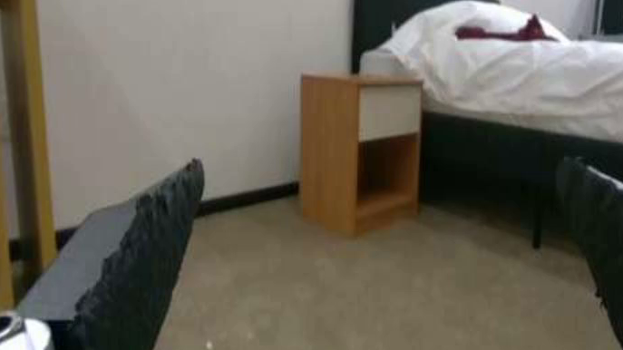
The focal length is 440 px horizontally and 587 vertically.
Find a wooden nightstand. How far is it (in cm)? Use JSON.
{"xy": [360, 121], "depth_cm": 152.6}
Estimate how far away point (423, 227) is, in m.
1.74
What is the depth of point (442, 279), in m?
1.35
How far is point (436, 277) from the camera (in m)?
1.36
